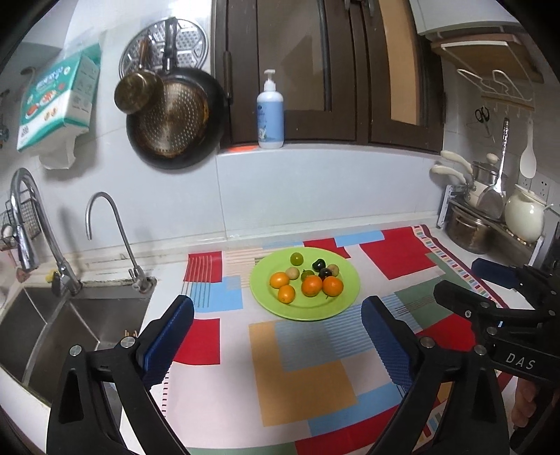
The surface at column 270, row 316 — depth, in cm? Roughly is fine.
Approximately 36 centimetres.
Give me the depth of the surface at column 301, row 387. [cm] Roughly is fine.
The depth is 24 centimetres.
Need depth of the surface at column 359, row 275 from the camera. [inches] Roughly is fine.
Its depth is about 18 inches.
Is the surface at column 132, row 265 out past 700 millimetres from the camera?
nope
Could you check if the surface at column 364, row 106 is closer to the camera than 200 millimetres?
nope
